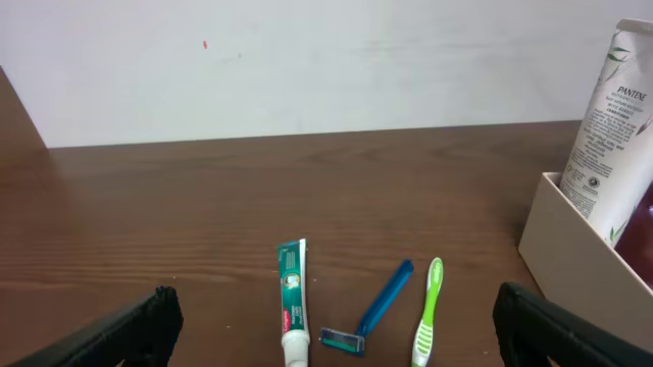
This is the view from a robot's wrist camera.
[INFO] remaining gripper advance to the toothbrush (inches): 4
[INFO] finger alignment to the toothbrush (inches; positive means right and up): (+3, -6)
[INFO] L/R offset from the jaws to the Pantene tube located at column 608, row 169 (inches; positive means right): +8
[INFO] lens-to-Pantene tube located at column 608, row 169 distance (inches): 9
